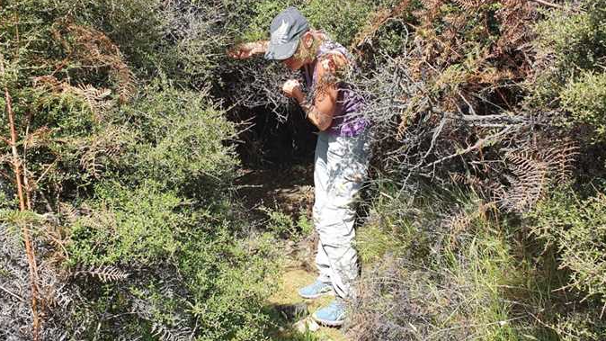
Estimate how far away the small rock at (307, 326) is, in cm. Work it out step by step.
Edges: (293, 326), (318, 324)
Physical size ≈ 19.5 cm
Size in the image = √((318 - 293)² + (326 - 324)²) = 25 px
Focal length ≈ 480 px
Depth = focal length · physical size / size in the image = 480 · 19.5 / 25 = 374.4 cm
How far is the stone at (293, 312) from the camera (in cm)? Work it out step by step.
Edges: (276, 312), (308, 311)
Physical size ≈ 25.8 cm
Size in the image = √((308 - 276)² + (312 - 311)²) = 32 px
Depth = focal length · physical size / size in the image = 480 · 25.8 / 32 = 387.0 cm
